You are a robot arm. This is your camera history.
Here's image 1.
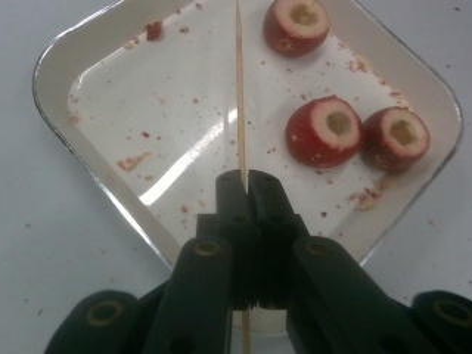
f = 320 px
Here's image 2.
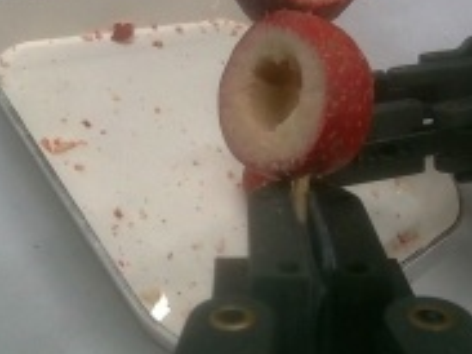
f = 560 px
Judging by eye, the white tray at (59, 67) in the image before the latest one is 13.1 cm from the camera.
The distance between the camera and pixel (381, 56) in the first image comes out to 16.8 cm.
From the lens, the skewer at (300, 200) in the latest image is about 9.5 cm away.
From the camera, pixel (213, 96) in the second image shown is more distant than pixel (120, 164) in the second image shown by 4.1 cm.
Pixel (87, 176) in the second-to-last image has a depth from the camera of 13.3 cm.
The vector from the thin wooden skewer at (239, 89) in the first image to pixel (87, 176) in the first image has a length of 7.9 cm.
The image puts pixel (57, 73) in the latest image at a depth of 20.0 cm.
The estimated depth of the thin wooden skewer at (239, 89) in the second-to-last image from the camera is 15.3 cm.
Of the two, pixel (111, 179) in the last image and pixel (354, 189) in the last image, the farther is pixel (354, 189) in the last image.
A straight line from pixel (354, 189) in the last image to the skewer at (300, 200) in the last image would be 13.4 cm long.
